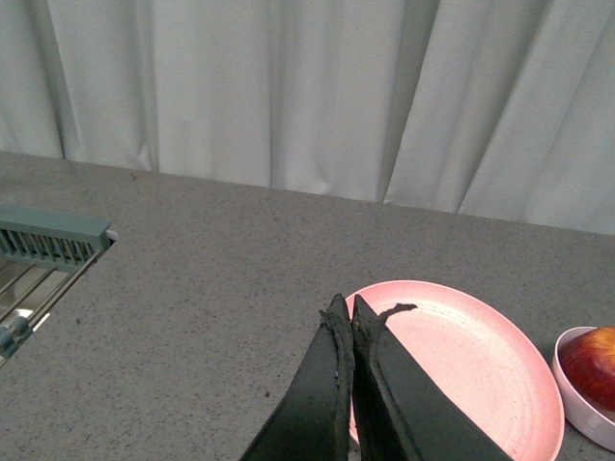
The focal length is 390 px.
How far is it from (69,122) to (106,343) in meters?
0.494

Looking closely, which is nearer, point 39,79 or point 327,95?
point 327,95

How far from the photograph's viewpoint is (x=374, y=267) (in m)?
0.531

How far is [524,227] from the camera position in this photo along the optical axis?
0.645 meters

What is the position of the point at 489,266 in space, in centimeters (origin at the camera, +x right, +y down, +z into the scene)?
(26.2, 5.1, 55.2)

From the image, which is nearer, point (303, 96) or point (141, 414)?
point (141, 414)

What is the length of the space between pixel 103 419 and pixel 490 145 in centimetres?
58.9

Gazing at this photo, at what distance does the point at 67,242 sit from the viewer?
568 mm

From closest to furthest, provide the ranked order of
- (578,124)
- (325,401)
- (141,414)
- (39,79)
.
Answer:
(325,401), (141,414), (578,124), (39,79)

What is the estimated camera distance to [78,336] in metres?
0.407

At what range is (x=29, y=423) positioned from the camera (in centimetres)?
32.9

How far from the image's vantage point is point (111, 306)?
0.444 m

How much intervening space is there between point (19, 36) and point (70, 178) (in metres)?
0.228

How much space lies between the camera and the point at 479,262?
55.6 centimetres

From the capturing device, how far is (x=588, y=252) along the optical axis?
0.598 meters

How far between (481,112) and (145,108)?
0.546 metres

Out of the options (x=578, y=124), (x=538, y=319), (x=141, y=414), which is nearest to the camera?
(x=141, y=414)

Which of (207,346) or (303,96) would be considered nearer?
(207,346)

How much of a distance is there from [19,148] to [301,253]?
60.8 centimetres

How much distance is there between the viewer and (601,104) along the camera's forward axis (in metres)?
0.536

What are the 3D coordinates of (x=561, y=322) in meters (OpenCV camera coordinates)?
(0.313, 0.113, 0.470)

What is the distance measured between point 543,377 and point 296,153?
1.528 feet

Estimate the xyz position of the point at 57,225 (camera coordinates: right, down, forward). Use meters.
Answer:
(-0.367, -0.007, 0.560)
